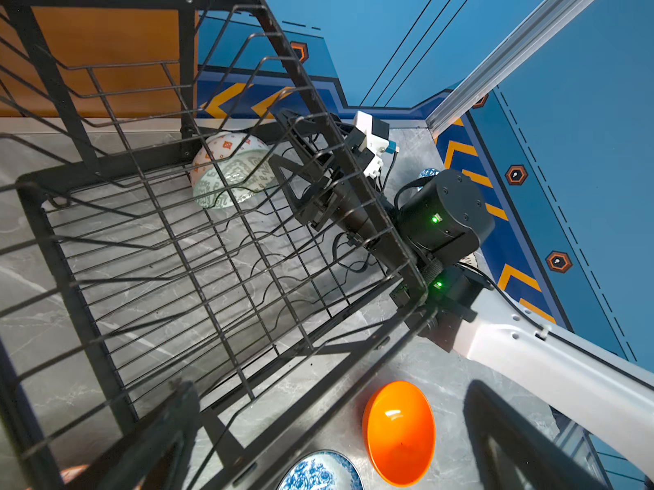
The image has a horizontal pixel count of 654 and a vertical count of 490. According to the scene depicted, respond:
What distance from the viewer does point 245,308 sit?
0.381 m

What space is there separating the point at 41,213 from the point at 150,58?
0.689ft

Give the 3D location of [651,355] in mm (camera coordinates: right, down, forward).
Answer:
(592, 187, 488)

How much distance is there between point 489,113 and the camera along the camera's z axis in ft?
2.076

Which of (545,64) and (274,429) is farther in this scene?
(545,64)

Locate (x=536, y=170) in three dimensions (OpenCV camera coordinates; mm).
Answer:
(452, -151, 577)

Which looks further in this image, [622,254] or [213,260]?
[622,254]

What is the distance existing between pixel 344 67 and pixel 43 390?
0.560 metres

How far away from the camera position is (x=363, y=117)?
331mm

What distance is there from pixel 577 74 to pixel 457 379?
57.3 cm

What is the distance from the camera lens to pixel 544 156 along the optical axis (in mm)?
560

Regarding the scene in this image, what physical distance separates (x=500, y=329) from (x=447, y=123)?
617 mm

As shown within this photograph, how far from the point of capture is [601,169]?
1.614 feet

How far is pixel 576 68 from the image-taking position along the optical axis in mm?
493

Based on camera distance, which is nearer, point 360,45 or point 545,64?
point 360,45

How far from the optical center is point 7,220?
30.8 centimetres

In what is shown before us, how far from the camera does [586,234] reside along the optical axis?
52.9 cm

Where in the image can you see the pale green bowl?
(229, 174)
